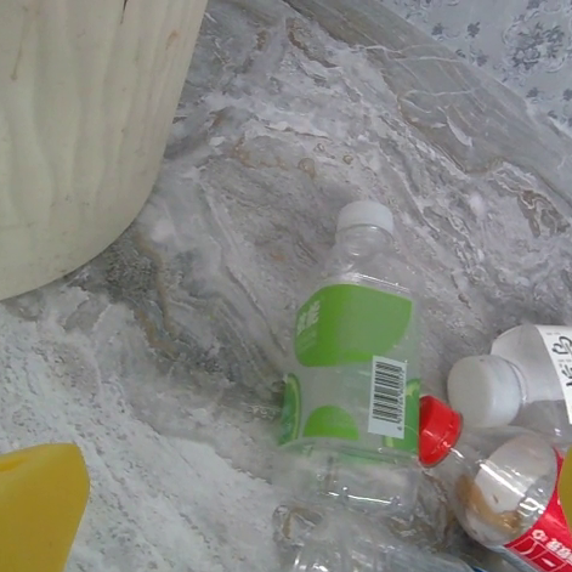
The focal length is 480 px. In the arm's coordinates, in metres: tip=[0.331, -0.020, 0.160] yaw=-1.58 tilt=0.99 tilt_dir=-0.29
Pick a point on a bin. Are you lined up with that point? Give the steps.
Bin: pixel (30, 146)
Where the gripper would land if it went straight down: (197, 509)
Error right in the picture: about -0.077 m
Error up in the picture: about 0.087 m
Picture right, in the arm's axes = (cos(yaw), sin(yaw)) = (cos(-1.58), sin(-1.58)) = (-0.009, -1.000)
Picture up, in the arm's axes = (-sin(yaw), cos(yaw)) = (1.000, -0.009)
Move = error right * picture right + error up * picture up = -0.077 * (-0.009, -1.000) + 0.087 * (1.000, -0.009) = (0.088, 0.076) m
Goal = tip + move = (0.331, -0.020) + (0.088, 0.076) = (0.419, 0.056) m
Distance to move = sqrt(0.088^2 + 0.076^2) = 0.116 m
Lined up (within 0.02 m)? 0.116 >= 0.02, so no
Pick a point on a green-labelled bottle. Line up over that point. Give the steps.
Green-labelled bottle: pixel (351, 354)
Where the gripper would land if it went straight down: (197, 509)
Error right in the picture: about 0.050 m
Error up in the picture: about 0.061 m
Picture right, in the arm's axes = (cos(yaw), sin(yaw)) = (cos(-1.58), sin(-1.58)) = (-0.009, -1.000)
Picture up, in the arm's axes = (-sin(yaw), cos(yaw)) = (1.000, -0.009)
Move = error right * picture right + error up * picture up = 0.050 * (-0.009, -1.000) + 0.061 * (1.000, -0.009) = (0.061, -0.051) m
Goal = tip + move = (0.331, -0.020) + (0.061, -0.051) = (0.392, -0.071) m
Distance to move = sqrt(0.061^2 + (-0.051)^2) = 0.080 m
Lined up already (within 0.02 m)? 0.080 >= 0.02, so no
